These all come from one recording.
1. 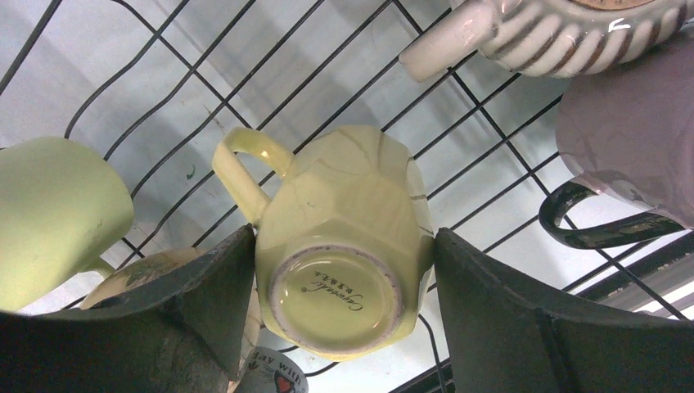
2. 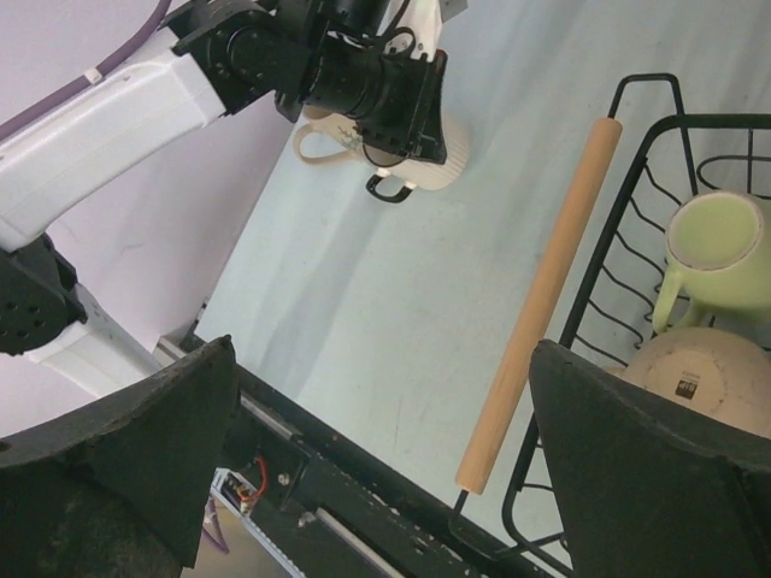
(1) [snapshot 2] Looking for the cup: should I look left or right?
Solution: right
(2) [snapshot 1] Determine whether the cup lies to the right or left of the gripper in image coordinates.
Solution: left
